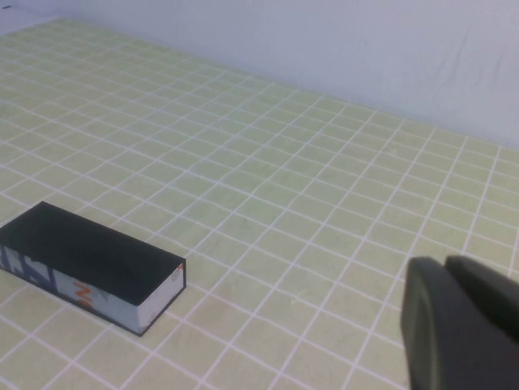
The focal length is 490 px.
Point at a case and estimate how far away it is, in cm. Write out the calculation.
Location: (88, 264)
Edge pixels: (73, 304), (105, 227)
Apparent span = √((105 - 73)² + (304 - 227)²) = 83 px
Actual span ≈ 7.4 cm
Depth = focal length · actual span / apparent span = 490 · 7.4 / 83 = 43.7 cm
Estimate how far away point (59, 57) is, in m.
0.958
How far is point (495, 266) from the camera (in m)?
0.537
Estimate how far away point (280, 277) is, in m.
0.505
